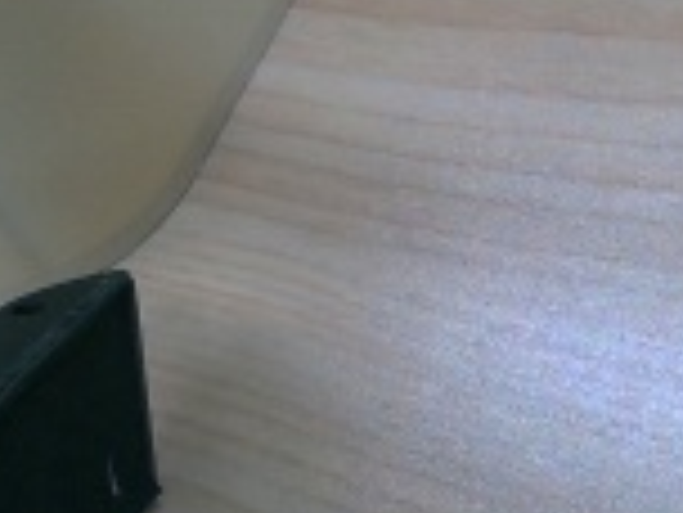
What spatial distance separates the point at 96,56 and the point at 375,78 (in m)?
0.038

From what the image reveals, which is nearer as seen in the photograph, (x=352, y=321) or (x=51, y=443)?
(x=51, y=443)

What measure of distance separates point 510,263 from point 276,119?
0.115ft

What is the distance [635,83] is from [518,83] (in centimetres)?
1.5

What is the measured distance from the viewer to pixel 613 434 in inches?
3.93

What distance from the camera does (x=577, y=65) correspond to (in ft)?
0.403

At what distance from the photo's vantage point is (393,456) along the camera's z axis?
102mm

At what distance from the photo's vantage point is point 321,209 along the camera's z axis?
11.7cm

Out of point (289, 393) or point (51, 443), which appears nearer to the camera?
point (51, 443)

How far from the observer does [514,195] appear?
4.52 inches

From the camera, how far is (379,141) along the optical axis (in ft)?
0.395

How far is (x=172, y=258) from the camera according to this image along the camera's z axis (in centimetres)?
11.6

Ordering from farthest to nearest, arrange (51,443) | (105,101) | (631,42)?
(631,42)
(105,101)
(51,443)

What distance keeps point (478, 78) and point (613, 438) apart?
0.161 feet

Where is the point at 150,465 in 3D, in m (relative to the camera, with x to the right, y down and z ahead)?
(-0.019, 0.021, 0.104)

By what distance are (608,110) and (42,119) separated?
6.5 centimetres

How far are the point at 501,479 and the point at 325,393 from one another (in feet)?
0.068

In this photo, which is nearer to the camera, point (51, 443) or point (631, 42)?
point (51, 443)

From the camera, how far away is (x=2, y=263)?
10.9 centimetres

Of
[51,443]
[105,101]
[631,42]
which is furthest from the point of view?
[631,42]

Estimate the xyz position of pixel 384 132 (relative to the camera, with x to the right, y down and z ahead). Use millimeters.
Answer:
(6, -15, 121)

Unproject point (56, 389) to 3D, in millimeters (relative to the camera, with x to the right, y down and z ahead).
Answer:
(-21, 10, 75)

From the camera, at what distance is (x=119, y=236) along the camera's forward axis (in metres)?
0.114
